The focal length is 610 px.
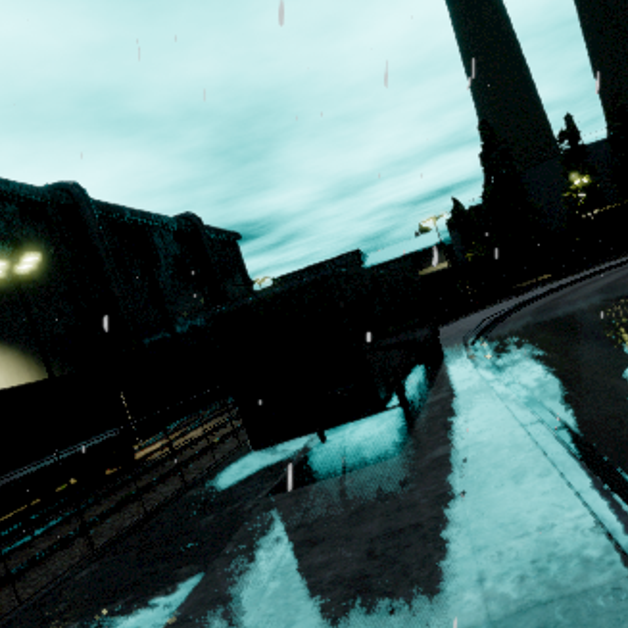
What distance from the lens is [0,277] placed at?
113ft

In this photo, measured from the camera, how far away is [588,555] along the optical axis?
5.06 metres

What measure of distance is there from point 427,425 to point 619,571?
828cm

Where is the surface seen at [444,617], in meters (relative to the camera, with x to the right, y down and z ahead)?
(1.13, 2.60, 5.06)

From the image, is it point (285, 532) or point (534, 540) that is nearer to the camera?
point (534, 540)

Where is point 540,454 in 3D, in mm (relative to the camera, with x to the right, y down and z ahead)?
(3224, 1999, 8228)

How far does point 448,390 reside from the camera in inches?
639

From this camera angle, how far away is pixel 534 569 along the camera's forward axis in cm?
522

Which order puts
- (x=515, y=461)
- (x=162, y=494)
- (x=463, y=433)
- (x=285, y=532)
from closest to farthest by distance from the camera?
(x=515, y=461) → (x=285, y=532) → (x=463, y=433) → (x=162, y=494)

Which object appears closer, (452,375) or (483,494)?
(483,494)

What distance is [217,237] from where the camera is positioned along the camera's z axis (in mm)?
64517

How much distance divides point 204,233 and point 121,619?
49.7 metres

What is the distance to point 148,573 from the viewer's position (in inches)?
442

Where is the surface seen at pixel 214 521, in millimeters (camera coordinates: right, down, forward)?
(-2022, 4474, 13549)

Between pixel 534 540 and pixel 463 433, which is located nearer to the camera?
pixel 534 540

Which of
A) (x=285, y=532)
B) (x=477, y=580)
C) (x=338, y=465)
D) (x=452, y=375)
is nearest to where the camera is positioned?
(x=477, y=580)

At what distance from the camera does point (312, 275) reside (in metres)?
11.5

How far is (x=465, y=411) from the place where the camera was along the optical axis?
504 inches

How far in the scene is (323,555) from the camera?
7643 mm

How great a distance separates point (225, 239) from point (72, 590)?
57.1 metres

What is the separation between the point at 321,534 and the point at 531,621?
4.32 metres

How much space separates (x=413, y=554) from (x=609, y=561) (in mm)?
2322

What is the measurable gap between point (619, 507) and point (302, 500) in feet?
20.0
